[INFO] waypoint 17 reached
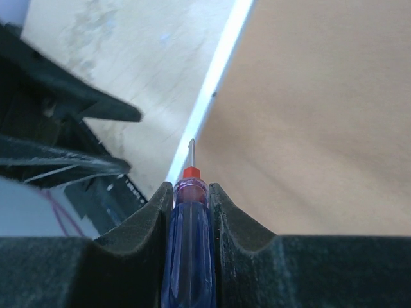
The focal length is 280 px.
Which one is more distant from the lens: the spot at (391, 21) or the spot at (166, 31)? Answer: The spot at (166, 31)
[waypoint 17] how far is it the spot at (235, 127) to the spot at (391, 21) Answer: 0.149 meters
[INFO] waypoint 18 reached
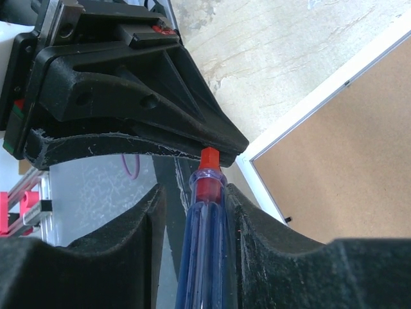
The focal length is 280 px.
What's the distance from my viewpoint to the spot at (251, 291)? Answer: 0.075 meters
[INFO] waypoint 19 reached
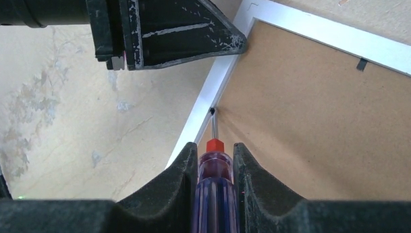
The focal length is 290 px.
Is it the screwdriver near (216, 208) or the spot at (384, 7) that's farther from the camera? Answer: The spot at (384, 7)
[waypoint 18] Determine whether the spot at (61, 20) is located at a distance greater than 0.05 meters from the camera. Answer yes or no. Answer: Yes
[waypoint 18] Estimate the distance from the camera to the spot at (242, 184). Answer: 0.333 meters
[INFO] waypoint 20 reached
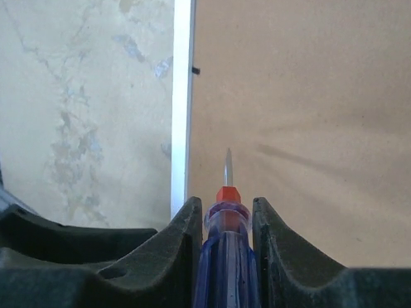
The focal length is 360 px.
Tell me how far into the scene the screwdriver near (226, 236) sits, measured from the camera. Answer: 0.133 meters
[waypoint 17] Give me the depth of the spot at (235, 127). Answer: 0.286 meters
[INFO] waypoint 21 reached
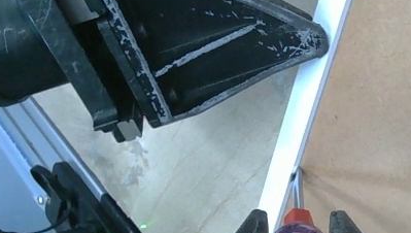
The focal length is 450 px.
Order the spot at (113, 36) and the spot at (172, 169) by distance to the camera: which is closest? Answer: The spot at (113, 36)
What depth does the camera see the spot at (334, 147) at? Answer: 0.216 meters
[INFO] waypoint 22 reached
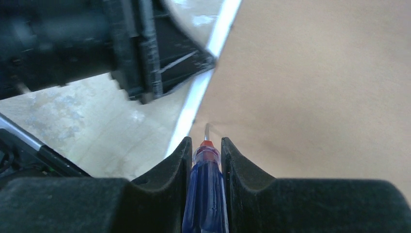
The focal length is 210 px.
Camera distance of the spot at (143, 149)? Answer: 0.270 meters
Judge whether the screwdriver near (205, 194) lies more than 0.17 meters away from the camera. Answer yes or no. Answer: No
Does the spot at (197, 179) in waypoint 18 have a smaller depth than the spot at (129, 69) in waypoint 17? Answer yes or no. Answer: Yes
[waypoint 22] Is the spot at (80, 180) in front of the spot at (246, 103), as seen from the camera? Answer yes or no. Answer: Yes
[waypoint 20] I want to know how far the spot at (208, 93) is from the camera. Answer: 0.267 meters
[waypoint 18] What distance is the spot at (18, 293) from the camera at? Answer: 0.032 meters
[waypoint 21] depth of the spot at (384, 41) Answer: 0.191 meters
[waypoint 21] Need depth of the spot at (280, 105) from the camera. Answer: 0.252 meters
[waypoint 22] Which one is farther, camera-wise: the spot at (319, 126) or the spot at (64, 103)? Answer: The spot at (64, 103)
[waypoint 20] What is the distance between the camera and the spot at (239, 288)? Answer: 0.113 meters
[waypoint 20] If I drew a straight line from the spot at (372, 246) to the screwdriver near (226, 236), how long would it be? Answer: 0.127 meters
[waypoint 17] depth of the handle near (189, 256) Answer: 0.107 meters
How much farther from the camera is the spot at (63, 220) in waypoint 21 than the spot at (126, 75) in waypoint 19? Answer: 0.114 meters
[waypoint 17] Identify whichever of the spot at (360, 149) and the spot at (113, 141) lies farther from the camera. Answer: The spot at (113, 141)
